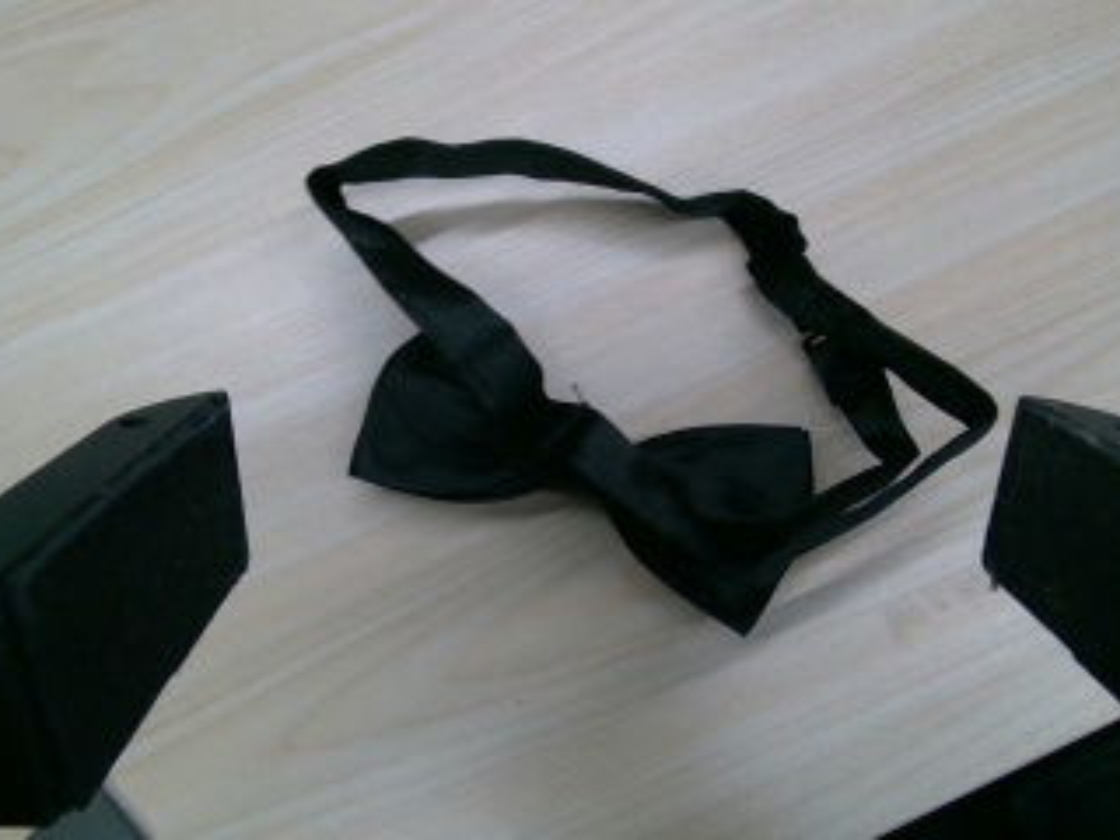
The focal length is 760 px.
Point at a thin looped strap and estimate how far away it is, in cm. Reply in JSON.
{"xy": [719, 512], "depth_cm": 15.4}
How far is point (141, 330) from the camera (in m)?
0.191
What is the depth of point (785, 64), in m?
0.198
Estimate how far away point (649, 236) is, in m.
0.191
